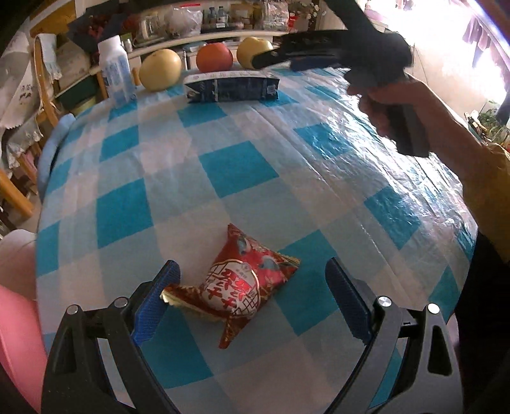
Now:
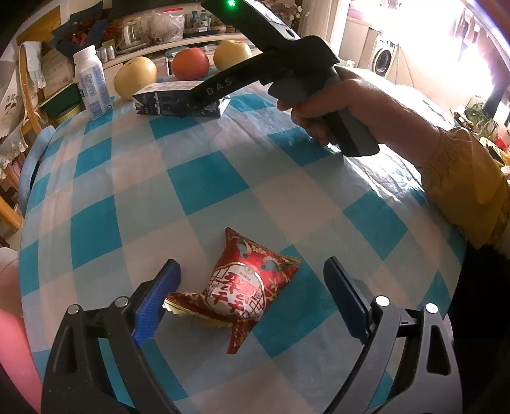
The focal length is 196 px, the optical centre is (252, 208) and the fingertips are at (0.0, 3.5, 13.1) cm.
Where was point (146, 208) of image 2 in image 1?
[178, 190]
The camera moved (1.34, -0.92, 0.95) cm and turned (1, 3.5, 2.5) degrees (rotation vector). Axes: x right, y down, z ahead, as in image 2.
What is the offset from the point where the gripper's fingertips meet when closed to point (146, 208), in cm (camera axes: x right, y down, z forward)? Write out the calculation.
In image 1: (178, 190)
Lens distortion: too large to triangulate
Depth ≈ 14.0 cm
Right of the camera ≈ -8.4 cm
Down from the camera ≈ 0.0 cm
From the fingertips = (right, down, depth) - fingertips = (-8.4, 0.0, 14.0) - (0.0, 3.5, 13.1) = (-8.4, -3.5, 0.9) cm
Between the fingers? no
